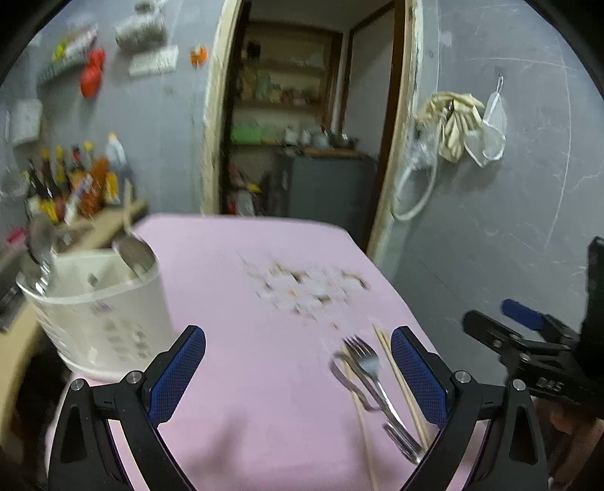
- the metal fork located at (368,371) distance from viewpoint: 232 mm.
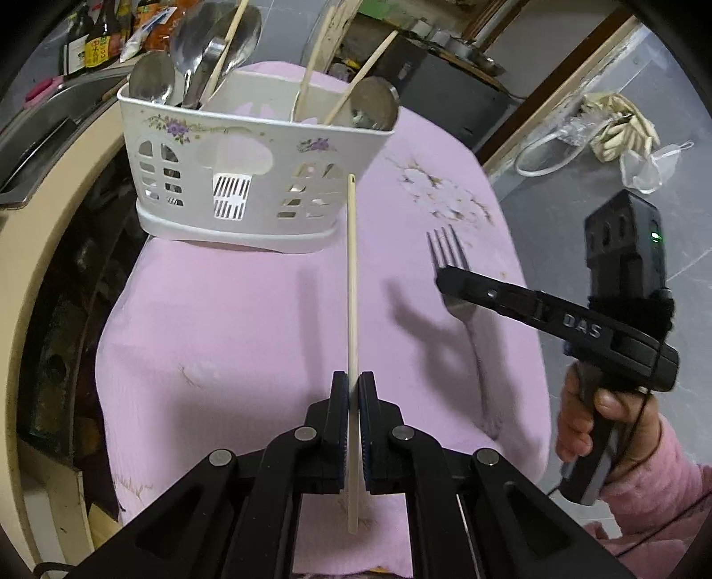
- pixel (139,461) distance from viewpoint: 112 mm.
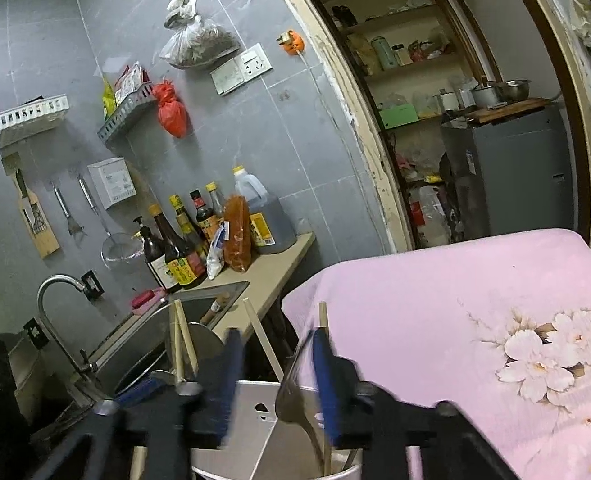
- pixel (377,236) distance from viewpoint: 736 mm.
